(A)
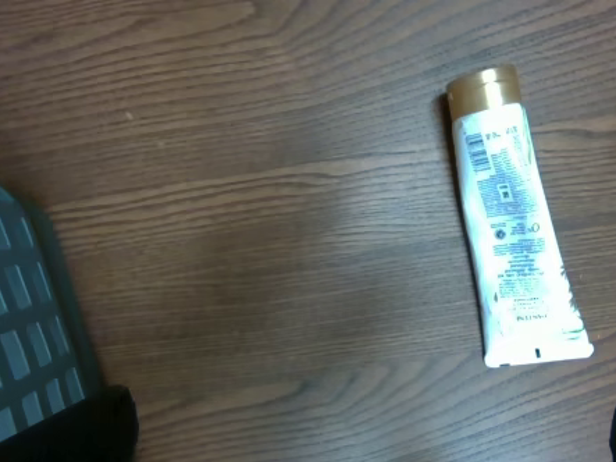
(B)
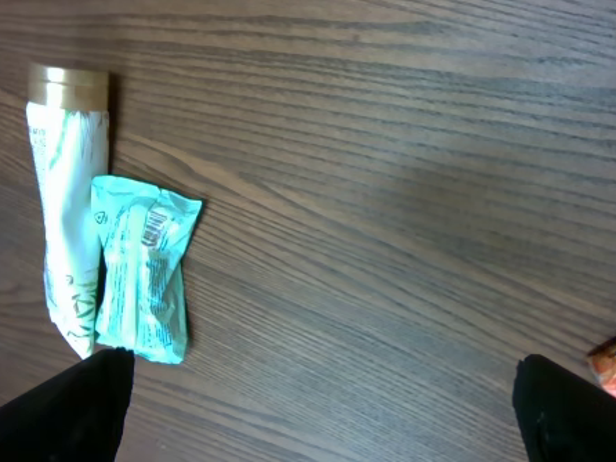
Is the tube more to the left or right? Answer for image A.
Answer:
right
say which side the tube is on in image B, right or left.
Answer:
left
